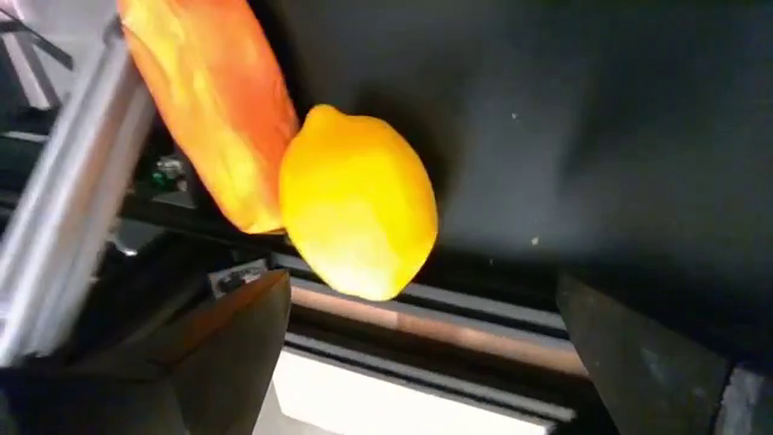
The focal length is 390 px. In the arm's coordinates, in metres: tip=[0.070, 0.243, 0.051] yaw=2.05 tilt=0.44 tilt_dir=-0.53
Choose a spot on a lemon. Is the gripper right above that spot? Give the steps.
Lemon: pixel (360, 216)
Where the gripper would land: (473, 194)
Offset right in the image: about -0.028 m
Offset up in the image: about 0.007 m, after correcting for the viewing angle (in raw pixels, the point is below the landing spot)
Image right, in the arm's axes = (cos(yaw), sin(yaw)) = (cos(2.05), sin(2.05)) = (-0.461, 0.887)
Image up, in the arm's axes = (-sin(yaw), cos(yaw)) = (-0.887, -0.461)
Move = offset right * image right + offset up * image up = -0.028 * (-0.461, 0.887) + 0.007 * (-0.887, -0.461) = (0.007, -0.028) m
New position = tip + move = (0.070, 0.243) + (0.007, -0.028) = (0.077, 0.215) m
Distance to move = sqrt(0.007^2 + (-0.028)^2) = 0.029 m
Lined up (within 0.02 m)? 0.029 >= 0.02, so no
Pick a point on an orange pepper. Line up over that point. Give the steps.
Orange pepper: pixel (213, 115)
Where the gripper would land: (473, 194)
Offset right in the image: about -0.081 m
Offset up in the image: about 0.032 m
Image right, in the arm's axes = (cos(yaw), sin(yaw)) = (cos(2.05), sin(2.05)) = (-0.461, 0.887)
Image up, in the arm's axes = (-sin(yaw), cos(yaw)) = (-0.887, -0.461)
Move = offset right * image right + offset up * image up = -0.081 * (-0.461, 0.887) + 0.032 * (-0.887, -0.461) = (0.009, -0.087) m
New position = tip + move = (0.070, 0.243) + (0.009, -0.087) = (0.079, 0.156) m
Distance to move = sqrt(0.009^2 + (-0.087)^2) = 0.087 m
Already lined up (within 0.02 m)? 0.087 >= 0.02, so no
